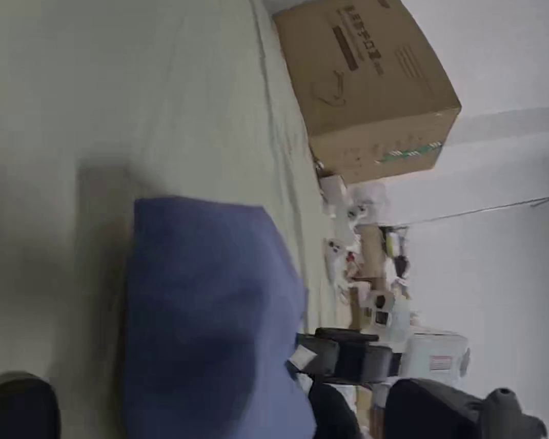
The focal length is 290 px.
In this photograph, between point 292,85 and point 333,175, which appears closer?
point 292,85

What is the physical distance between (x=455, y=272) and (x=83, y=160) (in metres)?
3.301

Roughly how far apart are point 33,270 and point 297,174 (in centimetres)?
45.7

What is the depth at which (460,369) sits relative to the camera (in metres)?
0.254

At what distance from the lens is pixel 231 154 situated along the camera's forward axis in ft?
0.758

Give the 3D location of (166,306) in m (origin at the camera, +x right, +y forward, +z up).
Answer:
(-0.029, 0.073, -0.024)

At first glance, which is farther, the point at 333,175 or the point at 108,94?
the point at 333,175

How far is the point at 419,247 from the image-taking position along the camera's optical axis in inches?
111.69

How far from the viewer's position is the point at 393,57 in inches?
31.73

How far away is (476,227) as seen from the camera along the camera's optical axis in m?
2.684

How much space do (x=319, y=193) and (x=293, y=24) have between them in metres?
0.659

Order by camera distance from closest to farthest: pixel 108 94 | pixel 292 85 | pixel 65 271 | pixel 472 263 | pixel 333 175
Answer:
1. pixel 65 271
2. pixel 108 94
3. pixel 292 85
4. pixel 333 175
5. pixel 472 263

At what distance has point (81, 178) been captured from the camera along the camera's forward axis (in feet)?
0.288

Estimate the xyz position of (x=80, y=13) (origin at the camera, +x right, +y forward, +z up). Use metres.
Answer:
(-0.085, 0.095, 0.103)

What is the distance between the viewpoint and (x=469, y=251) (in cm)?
267.3

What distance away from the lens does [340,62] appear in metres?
0.858

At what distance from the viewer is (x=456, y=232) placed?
2746 mm

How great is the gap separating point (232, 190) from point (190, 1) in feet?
0.646

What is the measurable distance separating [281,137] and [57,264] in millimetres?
408

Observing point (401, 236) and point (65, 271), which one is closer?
point (65, 271)

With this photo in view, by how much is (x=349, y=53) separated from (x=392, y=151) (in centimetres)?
36.2

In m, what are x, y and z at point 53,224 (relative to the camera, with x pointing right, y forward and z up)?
(-0.068, 0.073, 0.000)

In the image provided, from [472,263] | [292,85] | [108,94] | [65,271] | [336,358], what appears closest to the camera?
[65,271]
